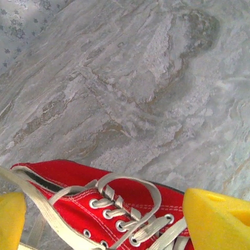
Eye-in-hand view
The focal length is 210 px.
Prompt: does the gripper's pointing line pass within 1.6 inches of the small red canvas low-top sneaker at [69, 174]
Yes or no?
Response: No

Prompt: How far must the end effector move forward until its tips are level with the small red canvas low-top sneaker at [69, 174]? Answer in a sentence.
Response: Projected onto the approach axis, the distance from the fingertips to the small red canvas low-top sneaker at [69, 174] comes to 4.4 inches.

